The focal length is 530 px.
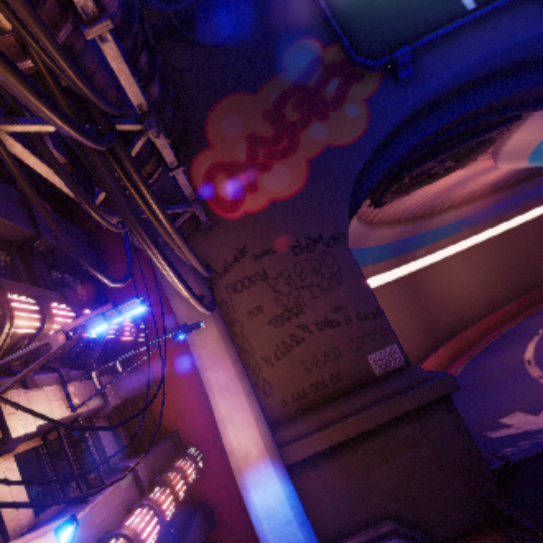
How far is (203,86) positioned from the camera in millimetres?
17320

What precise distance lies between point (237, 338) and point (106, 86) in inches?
389

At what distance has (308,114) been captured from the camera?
17164 mm

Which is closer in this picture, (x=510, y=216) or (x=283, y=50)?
(x=283, y=50)

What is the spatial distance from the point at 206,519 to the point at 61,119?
1571 cm

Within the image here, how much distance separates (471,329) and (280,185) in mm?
36587

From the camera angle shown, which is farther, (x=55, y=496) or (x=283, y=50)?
(x=283, y=50)

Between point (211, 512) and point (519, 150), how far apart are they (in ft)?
78.8

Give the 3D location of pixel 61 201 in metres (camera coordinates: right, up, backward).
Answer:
(-7.78, 2.58, -18.40)

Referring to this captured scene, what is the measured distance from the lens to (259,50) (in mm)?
17484

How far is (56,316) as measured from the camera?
1040 cm

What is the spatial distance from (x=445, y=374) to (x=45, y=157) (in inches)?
481

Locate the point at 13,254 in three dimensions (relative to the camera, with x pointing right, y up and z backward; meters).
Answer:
(-6.53, 0.44, -12.47)

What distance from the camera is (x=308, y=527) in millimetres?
11831

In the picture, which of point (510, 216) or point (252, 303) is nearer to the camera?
point (252, 303)

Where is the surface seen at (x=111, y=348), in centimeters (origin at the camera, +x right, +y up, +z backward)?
(-474, -222, -1485)

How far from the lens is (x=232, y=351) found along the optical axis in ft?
47.2

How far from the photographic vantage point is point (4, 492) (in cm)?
768

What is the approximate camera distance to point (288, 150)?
1699cm

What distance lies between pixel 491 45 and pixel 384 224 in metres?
22.1

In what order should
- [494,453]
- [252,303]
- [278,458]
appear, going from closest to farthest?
[278,458] < [252,303] < [494,453]

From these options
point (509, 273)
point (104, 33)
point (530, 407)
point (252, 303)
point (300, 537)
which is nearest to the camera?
point (104, 33)

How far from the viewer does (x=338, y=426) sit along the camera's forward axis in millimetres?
15090
